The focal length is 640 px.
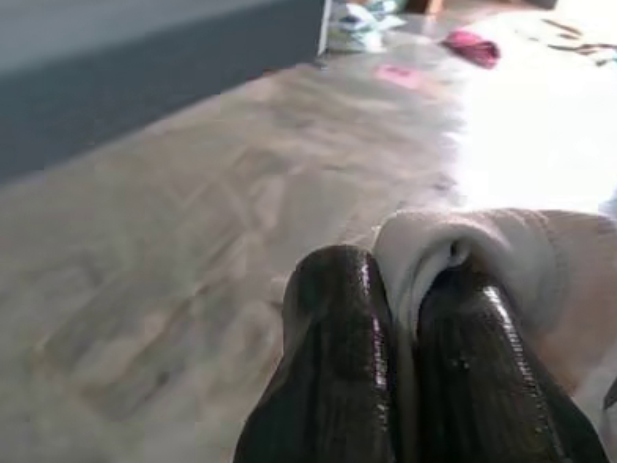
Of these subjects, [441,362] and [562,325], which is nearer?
[441,362]

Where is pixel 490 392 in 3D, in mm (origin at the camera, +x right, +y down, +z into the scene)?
(18, 16, 61)

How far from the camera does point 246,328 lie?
3.489 ft

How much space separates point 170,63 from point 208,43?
24 millimetres

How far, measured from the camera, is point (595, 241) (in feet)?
0.302

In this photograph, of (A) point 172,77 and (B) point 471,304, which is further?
(A) point 172,77

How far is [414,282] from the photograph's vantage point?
0.268 feet

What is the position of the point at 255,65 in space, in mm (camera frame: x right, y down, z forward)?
(-27, -85, 330)

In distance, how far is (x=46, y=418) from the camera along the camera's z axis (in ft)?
2.883

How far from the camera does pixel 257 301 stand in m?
1.118

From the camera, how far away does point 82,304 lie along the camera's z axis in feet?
3.381

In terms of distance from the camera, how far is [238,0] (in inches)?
11.81

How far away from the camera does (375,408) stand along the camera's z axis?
0.202 ft

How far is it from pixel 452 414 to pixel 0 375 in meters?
0.979

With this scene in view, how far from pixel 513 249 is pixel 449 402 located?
0.031 meters

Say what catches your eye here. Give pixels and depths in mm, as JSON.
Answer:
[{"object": "pale white cloth garment", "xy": [534, 271], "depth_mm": 87}]

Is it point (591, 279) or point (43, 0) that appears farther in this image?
point (43, 0)

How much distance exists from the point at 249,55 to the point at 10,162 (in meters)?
0.133
